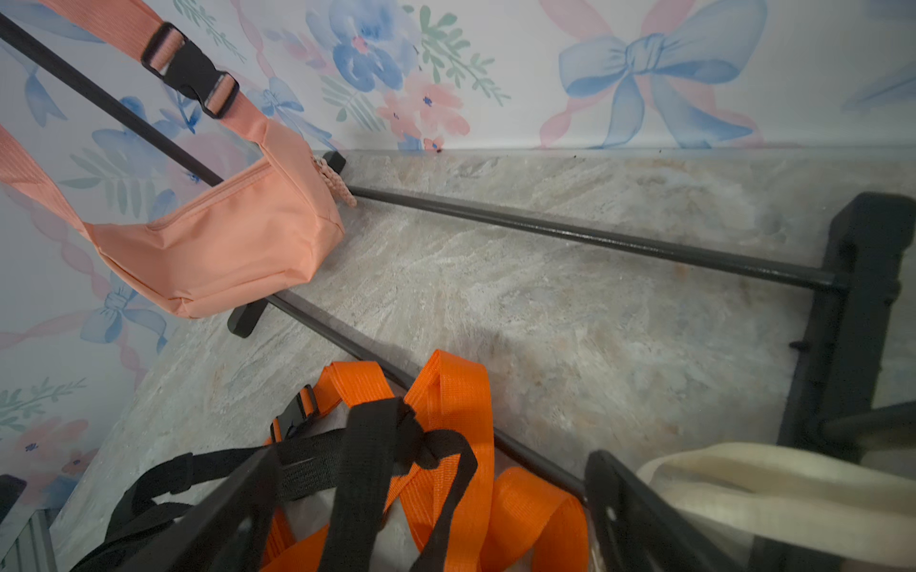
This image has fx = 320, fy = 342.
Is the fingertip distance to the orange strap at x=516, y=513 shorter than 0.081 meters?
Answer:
No.
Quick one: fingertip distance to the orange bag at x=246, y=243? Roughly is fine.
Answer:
Approx. 40 centimeters.
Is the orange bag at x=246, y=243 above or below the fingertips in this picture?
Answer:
Above.
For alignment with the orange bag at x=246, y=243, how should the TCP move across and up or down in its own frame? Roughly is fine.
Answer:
24 centimeters to the left / 5 centimeters down.
